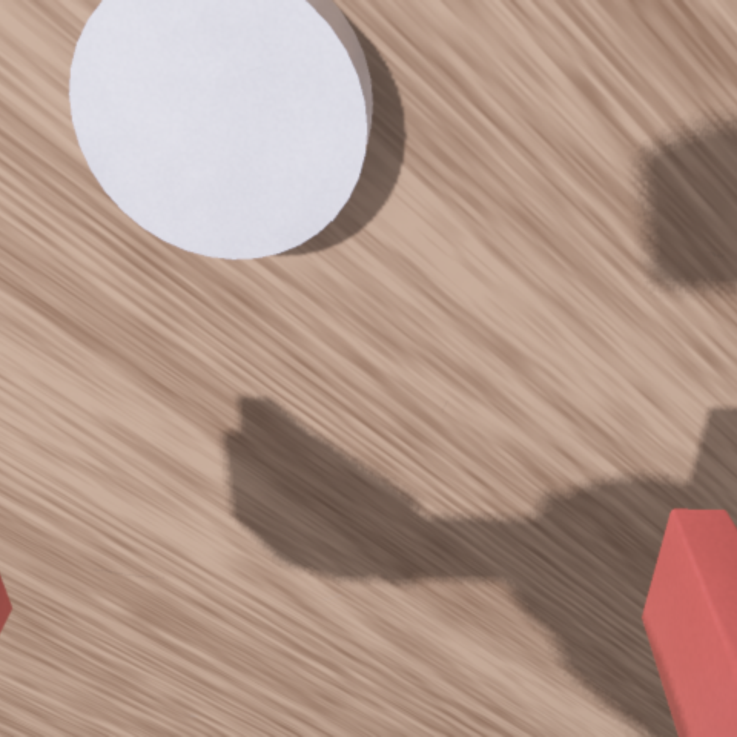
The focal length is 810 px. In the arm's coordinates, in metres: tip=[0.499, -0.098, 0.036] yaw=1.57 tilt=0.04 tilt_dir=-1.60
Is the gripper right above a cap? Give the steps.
Cap: pixel (223, 118)
Spot straight below the gripper: (360, 324)
Gap right in the picture ≈ -0.021 m
Gap up in the picture ≈ 0.049 m
Picture right, in the arm's axes = (cos(yaw), sin(yaw)) = (cos(1.57), sin(1.57)) = (0.001, 1.000)
Picture up, in the arm's axes = (-sin(yaw), cos(yaw)) = (-1.000, 0.001)
Move = gap right × picture right + gap up × picture up = -0.021 × (0.001, 1.000) + 0.049 × (-1.000, 0.001) = (-0.049, -0.021) m
New position = tip + move = (0.499, -0.098) + (-0.049, -0.021) = (0.450, -0.119) m
Distance to move = √((-0.049)² + (-0.021)²) = 0.053 m
Lined up (within 0.02 m)? 0.053 ≥ 0.02, so no
